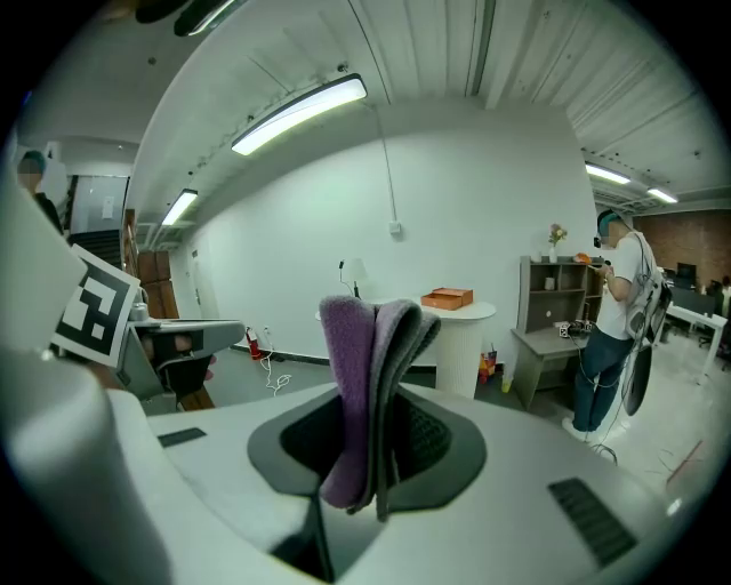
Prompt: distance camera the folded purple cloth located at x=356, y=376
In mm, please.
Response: Looks like 85 millimeters.

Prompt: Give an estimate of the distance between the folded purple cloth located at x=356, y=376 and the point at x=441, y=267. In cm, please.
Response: I'd say 140.4 centimeters.

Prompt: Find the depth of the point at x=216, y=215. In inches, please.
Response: 83.4 inches from the camera.

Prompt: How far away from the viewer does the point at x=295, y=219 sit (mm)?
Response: Somewhere near 1657 millimeters.

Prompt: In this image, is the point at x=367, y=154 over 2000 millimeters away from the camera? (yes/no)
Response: No

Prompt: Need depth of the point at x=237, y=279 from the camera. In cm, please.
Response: Close to 215.8 centimeters.

